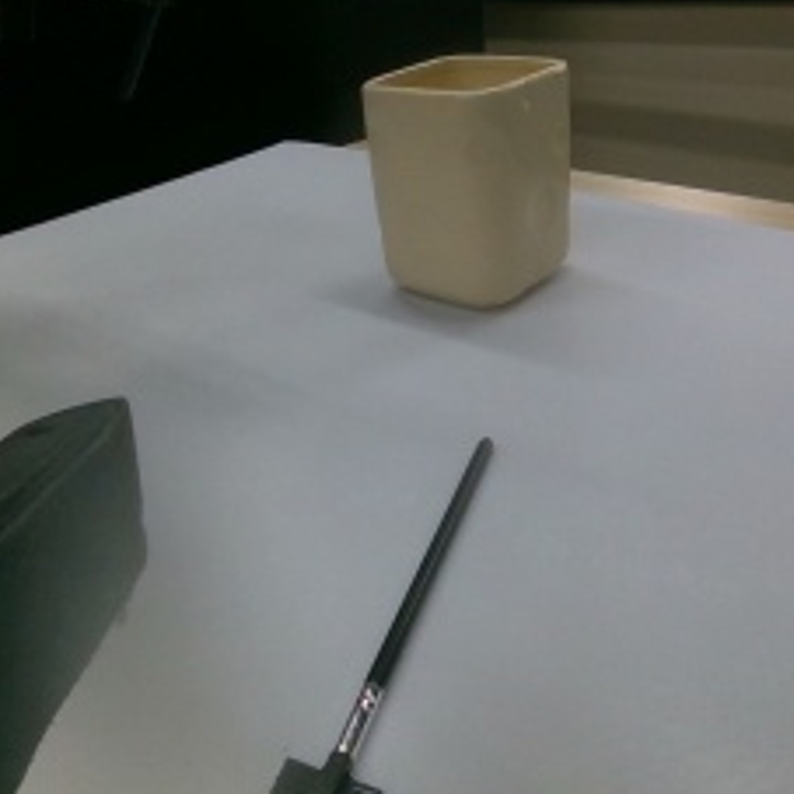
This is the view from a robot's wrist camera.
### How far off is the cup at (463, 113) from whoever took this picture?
Approximately 332 millimetres.

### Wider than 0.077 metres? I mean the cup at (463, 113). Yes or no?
yes

